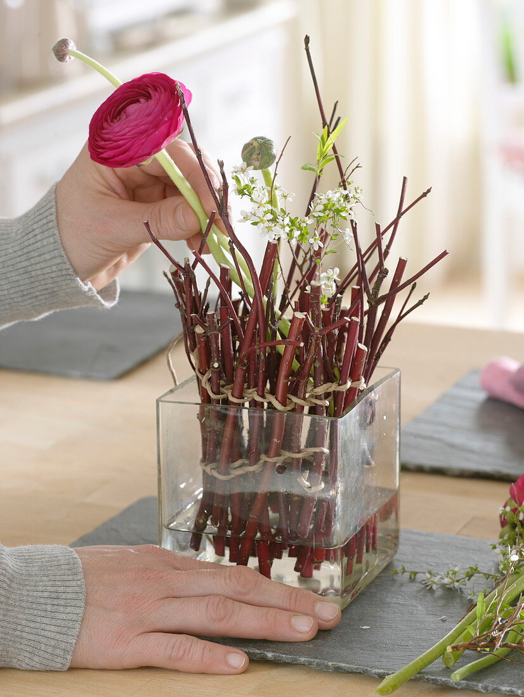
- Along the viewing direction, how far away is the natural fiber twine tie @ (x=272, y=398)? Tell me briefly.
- Estimated at 91.3 cm.
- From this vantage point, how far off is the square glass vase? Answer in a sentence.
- The camera is 91.8 cm from the square glass vase.
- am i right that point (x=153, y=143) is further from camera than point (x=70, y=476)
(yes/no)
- No.
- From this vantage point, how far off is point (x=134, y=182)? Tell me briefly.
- Roughly 113.0 cm.
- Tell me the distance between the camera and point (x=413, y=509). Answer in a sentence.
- The depth is 112.2 cm.
